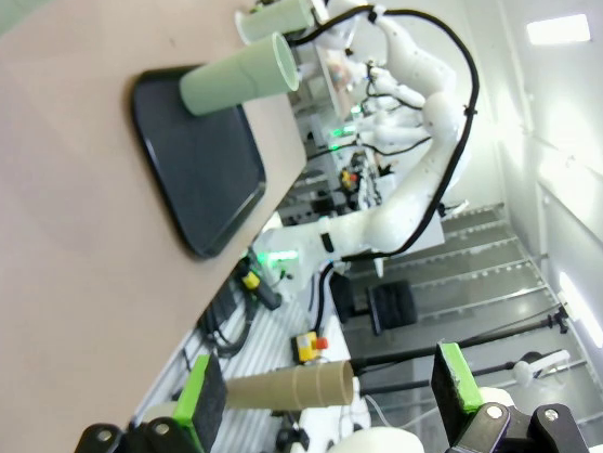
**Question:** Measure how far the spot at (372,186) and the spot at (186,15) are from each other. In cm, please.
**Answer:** ~239.6 cm

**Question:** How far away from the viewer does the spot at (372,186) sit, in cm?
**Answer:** ~288.3 cm

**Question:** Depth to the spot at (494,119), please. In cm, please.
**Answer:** ~478.7 cm

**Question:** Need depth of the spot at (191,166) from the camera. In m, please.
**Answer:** ~0.537 m

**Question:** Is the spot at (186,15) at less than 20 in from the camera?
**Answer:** Nope

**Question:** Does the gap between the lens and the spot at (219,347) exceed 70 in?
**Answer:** Nope

